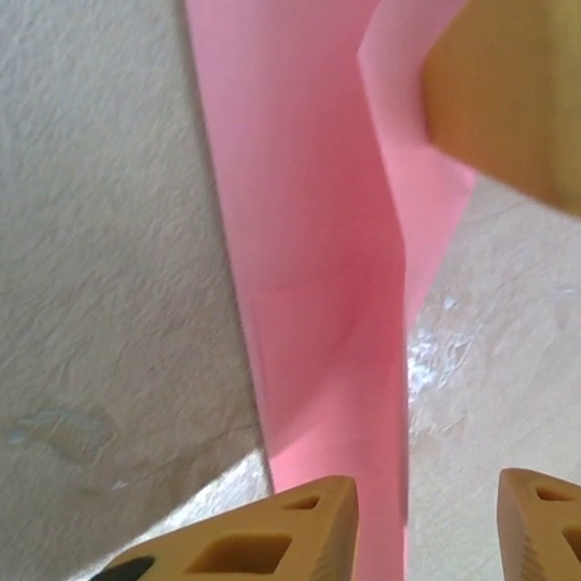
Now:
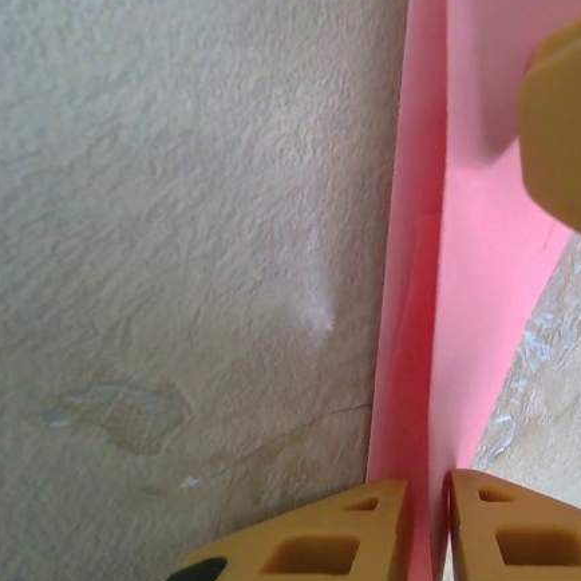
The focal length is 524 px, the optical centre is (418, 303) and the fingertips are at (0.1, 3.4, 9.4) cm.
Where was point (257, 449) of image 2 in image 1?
[174, 458]
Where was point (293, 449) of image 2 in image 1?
[205, 458]
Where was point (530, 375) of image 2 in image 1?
[415, 394]
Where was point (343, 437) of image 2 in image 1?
[247, 448]
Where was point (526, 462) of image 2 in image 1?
[422, 469]
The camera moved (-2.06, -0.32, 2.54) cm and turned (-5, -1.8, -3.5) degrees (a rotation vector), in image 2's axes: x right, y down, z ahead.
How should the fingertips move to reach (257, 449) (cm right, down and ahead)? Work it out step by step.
Match in image 1: (174, 458)
Lens distortion: small
Corrected for the turn = (174, 458) rotated by (5, 1.8, 3.5) degrees = (191, 394)
Parallax in x = 191 - 257 = -66 px
Pixels from centre = 191 - 418 = -227 px
Depth = (focal length * move right - pixels from centre * move ahead) / parallax = (524 * (-2.06) - (-227) * 2.54) / (-66) = (-1079.44 - (-576.58)) / (-66) = -502.86 / (-66) = 7.6 cm
Right of the camera = (x - centre x) * depth / focal length = (257 - 418) * 7.6 / 524 = -2.3 cm
Down from the camera = (y - centre y) * depth / focal length = (449 - 303) * 7.6 / 524 = 2.1 cm
Offset = (right, down, depth) - fingertips = (-2.3, 2.1, 7.6) - (0.1, 3.4, 9.4) = (-2.4, -1.3, -1.8) cm
Would closing now pinch that exact spot? no
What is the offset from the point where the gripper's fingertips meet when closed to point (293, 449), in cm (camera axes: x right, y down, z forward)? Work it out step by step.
Match in image 1: (205, 458)
Lens distortion: small
Corrected for the turn = (205, 458) rotated by (5, 1.8, 3.5) degrees = (221, 396)
Parallax in x = 221 - 293 = -72 px
Pixels from centre = 221 - 418 = -197 px
Depth = (focal length * move right - pixels from centre * move ahead) / parallax = (524 * (-2.06) - (-197) * 2.54) / (-72) = (-1079.44 - (-500.38)) / (-72) = -579.06 / (-72) = 8.0 cm
Right of the camera = (x - centre x) * depth / focal length = (293 - 418) * 8.0 / 524 = -1.9 cm
Down from the camera = (y - centre y) * depth / focal length = (449 - 303) * 8.0 / 524 = 2.2 cm
Offset = (right, down, depth) - fingertips = (-1.9, 2.2, 8.0) - (0.1, 3.4, 9.4) = (-2.0, -1.2, -1.4) cm
Would closing now pinch that exact spot? maybe
